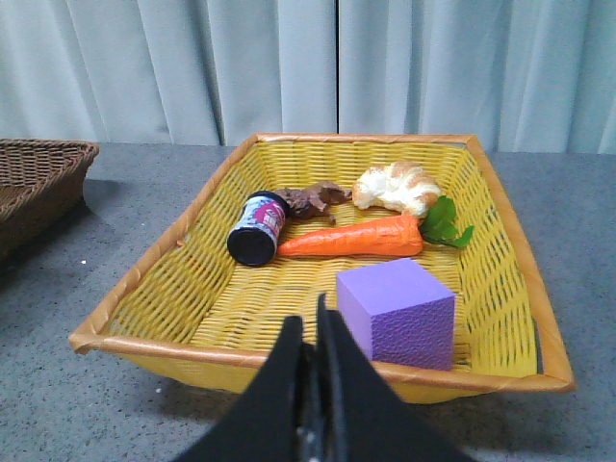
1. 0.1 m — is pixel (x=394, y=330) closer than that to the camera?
No.
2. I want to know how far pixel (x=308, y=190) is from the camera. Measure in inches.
About 21.0 in from the camera.
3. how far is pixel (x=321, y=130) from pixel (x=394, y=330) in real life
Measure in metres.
They're about 0.486 m apart.
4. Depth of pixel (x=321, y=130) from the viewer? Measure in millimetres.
Roughly 733 mm from the viewpoint.
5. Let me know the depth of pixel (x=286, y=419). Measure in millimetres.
Pixel (x=286, y=419) sits about 71 mm away.
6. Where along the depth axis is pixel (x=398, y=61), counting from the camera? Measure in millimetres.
664 mm, roughly.
